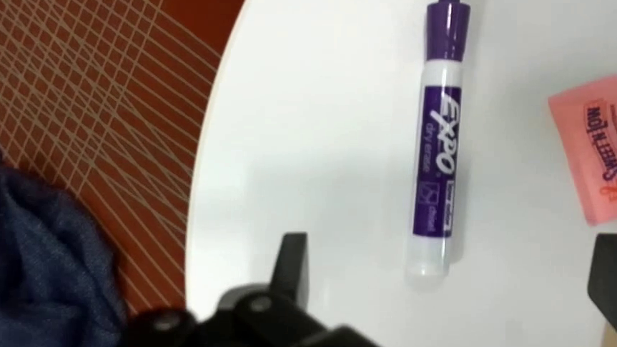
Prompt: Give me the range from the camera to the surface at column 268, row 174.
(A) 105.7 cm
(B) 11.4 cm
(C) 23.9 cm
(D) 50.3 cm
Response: C

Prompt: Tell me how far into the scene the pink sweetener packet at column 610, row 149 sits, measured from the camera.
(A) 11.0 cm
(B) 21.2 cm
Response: B

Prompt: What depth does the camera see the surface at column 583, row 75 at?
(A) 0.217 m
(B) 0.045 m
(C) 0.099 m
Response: A

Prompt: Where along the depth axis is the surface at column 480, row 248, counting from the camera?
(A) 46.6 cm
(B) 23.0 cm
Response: B

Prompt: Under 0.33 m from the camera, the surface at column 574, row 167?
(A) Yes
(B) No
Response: A

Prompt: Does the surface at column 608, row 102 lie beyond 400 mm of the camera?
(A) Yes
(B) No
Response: B

